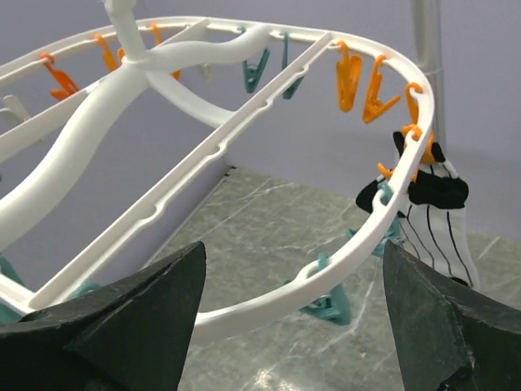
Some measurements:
Were this image turned on its side clockwise, would the teal clip at (253,72) be shown above or below the orange clip at (47,58)?
Below.
To make space for a caption beside the teal clip at (253,72), away from the orange clip at (47,58), should the image be padded on the right or left edge?
Right.
